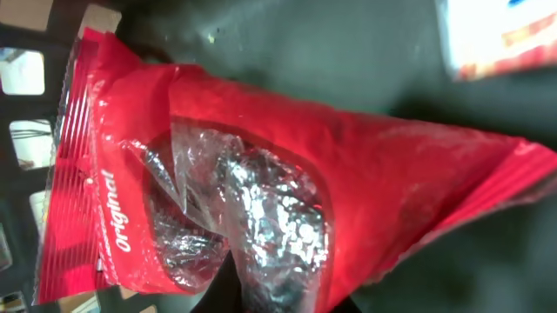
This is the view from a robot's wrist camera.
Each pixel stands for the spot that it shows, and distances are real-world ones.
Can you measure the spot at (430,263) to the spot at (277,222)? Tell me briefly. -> About 56 millimeters, straight-line.
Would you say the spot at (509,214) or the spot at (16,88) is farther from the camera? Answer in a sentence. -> The spot at (16,88) lies farther out.
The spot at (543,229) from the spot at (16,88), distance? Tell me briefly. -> Looks like 180 millimeters.
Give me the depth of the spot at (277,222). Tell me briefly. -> About 67 millimeters.
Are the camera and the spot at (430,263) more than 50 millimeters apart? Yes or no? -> yes
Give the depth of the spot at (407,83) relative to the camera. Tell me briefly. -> About 82 millimeters.
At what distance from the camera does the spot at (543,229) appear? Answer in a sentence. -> It's roughly 72 millimeters from the lens.
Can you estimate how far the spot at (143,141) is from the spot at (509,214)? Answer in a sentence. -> They're about 107 millimeters apart.
